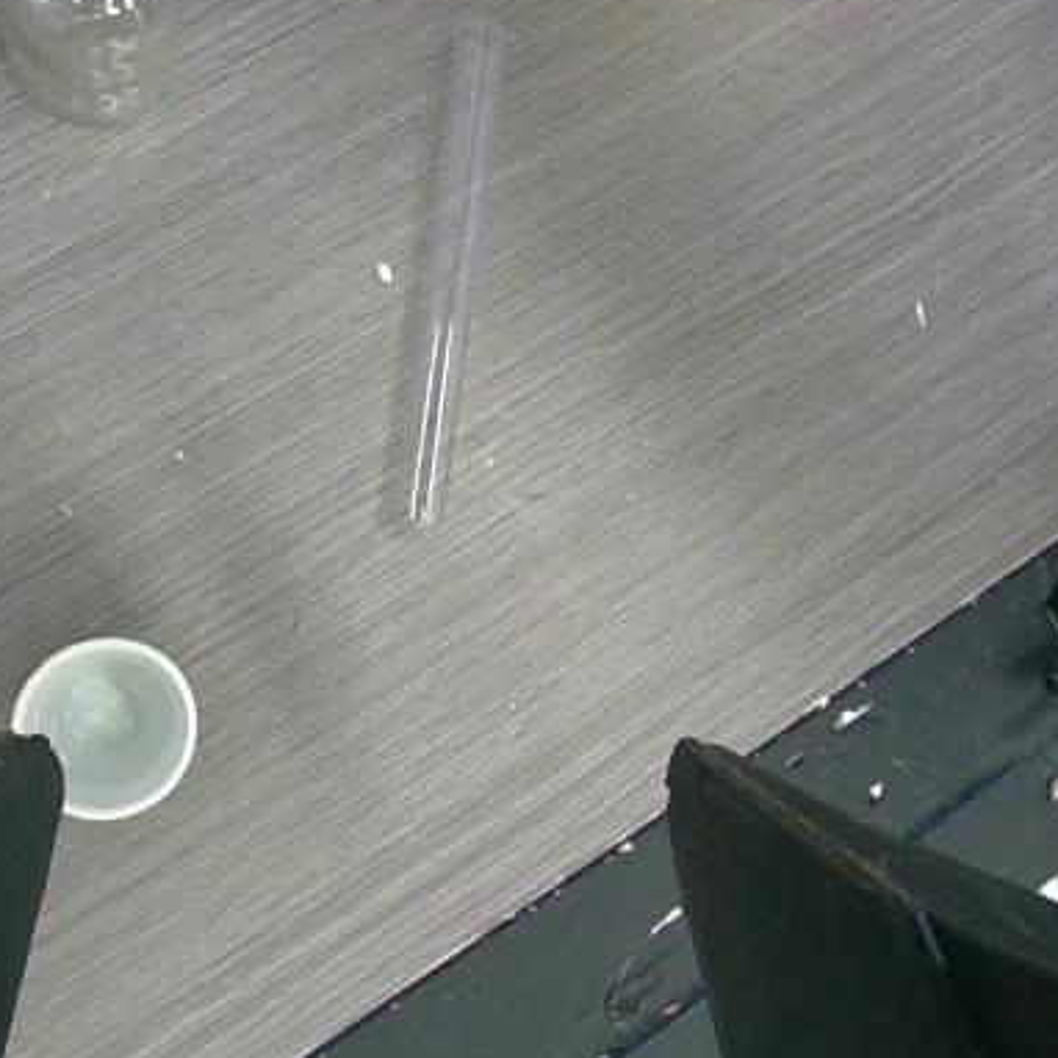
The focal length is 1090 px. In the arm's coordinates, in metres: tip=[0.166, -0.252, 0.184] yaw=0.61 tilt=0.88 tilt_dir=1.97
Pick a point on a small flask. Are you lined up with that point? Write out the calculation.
Small flask: pixel (90, 26)
Spot straight below the gripper: (218, 676)
Offset right in the picture ≈ -0.036 m
Offset up in the picture ≈ 0.153 m
Picture right, in the arm's axes = (cos(yaw), sin(yaw)) = (cos(0.61), sin(0.61)) = (0.820, 0.573)
Picture up, in the arm's axes = (-sin(yaw), cos(yaw)) = (-0.573, 0.820)
Move = offset right × picture right + offset up × picture up = -0.036 × (0.820, 0.573) + 0.153 × (-0.573, 0.820) = (-0.117, 0.105) m
Target = tip + move = (0.166, -0.252) + (-0.117, 0.105) = (0.049, -0.147) m
Length of the move = √((-0.117)² + 0.105²) = 0.157 m
Lined up (within 0.02 m)? 0.157 ≥ 0.02, so no
